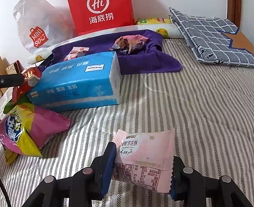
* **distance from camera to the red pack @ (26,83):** 17.2 cm.
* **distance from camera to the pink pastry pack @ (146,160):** 8.7 cm.
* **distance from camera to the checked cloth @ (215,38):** 30.1 cm.
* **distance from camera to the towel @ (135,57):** 23.4 cm.
